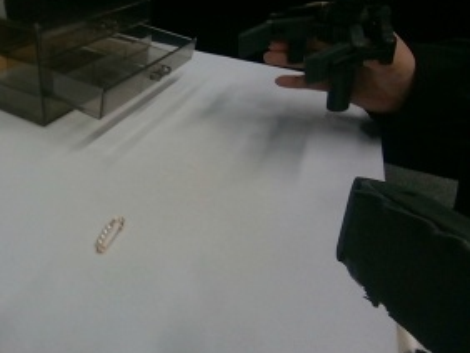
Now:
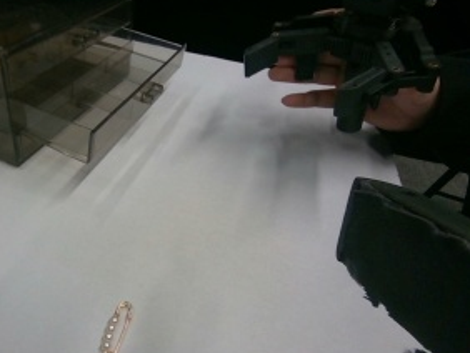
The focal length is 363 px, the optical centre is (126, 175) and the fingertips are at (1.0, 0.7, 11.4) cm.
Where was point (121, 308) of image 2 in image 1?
[115, 221]
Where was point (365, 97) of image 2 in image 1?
[331, 66]
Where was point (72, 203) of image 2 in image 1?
[86, 153]
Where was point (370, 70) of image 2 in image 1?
[337, 44]
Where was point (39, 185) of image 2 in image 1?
[60, 140]
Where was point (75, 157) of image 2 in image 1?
[91, 114]
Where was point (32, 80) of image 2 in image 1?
[62, 57]
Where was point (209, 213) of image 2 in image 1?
[201, 168]
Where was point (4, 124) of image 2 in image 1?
[35, 88]
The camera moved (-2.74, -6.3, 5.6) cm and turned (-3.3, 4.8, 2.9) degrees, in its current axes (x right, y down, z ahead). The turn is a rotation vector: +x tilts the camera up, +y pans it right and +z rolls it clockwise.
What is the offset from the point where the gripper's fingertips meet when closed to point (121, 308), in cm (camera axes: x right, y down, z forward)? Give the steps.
Same point in image 1: (115, 221)
Lens distortion: small
Without the rotation = (115, 221) rotated by (3.3, -4.8, -2.9) degrees = (86, 201)
Shift in y = 201 - 308 = -107 px
Pixels from centre = 201 - 175 = 26 px
Depth = (focal length × move down - pixels from centre × move ahead) / shift = (363 × (-6.3) - 26 × 5.6) / (-107) = (-2286.9 - 145.6) / (-107) = -2432.5 / (-107) = 22.7 cm
Right of the camera = (x - centre x) × depth / focal length = (121 - 126) × 22.7 / 363 = -0.3 cm
Down from the camera = (y - centre y) × depth / focal length = (308 - 175) × 22.7 / 363 = 8.3 cm
From the fingertips = (right, down, depth) - fingertips = (-0.3, 8.3, 22.7) - (1.0, 0.7, 11.4) = (-1.3, 7.6, 11.3) cm
Would closing now pinch that exact spot? no
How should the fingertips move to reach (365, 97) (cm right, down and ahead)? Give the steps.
Same point in image 1: (331, 66)
Lens distortion: small
Without the rotation = (331, 66) rotated by (3.3, -4.8, -2.9) degrees = (290, 39)
Shift in x = 290 - 365 = -75 px
Pixels from centre = 290 - 126 = 164 px
Depth = (focal length × move right - pixels from centre × move ahead) / shift = (363 × (-2.74) - 164 × 5.6) / (-75) = (-994.62 - 918.4) / (-75) = -1913.02 / (-75) = 25.5 cm
Right of the camera ≈ 17.0 cm
Down from the camera ≈ -5.5 cm
From the fingertips = (right, down, depth) - fingertips = (17.0, -5.5, 25.5) - (1.0, 0.7, 11.4) = (16.0, -6.2, 14.1) cm
Would closing now pinch that exact spot? no
